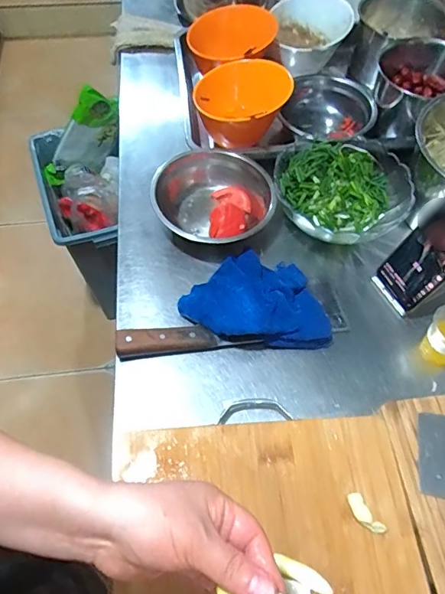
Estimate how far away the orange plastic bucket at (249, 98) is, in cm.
69.6
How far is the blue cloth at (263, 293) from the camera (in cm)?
56.2
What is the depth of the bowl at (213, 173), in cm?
63.4
